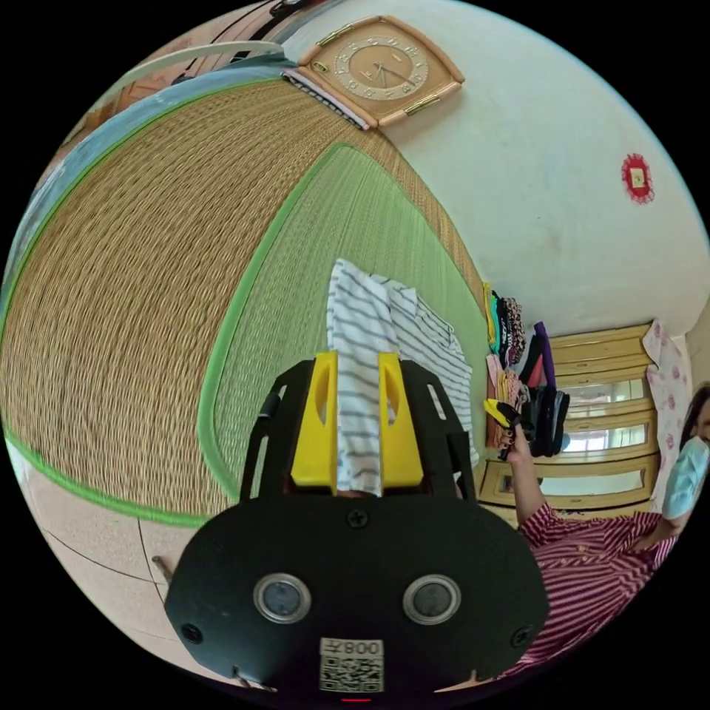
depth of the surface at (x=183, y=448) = 12 centimeters.
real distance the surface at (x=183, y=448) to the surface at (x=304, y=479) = 14 centimeters.
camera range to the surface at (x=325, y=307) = 24 centimeters.
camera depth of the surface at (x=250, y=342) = 17 centimeters.
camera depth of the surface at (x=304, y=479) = 6 centimeters.
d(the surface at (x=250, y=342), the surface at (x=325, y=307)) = 10 centimeters.
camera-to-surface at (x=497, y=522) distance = 4 centimeters.
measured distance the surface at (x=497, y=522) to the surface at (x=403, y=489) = 3 centimeters.
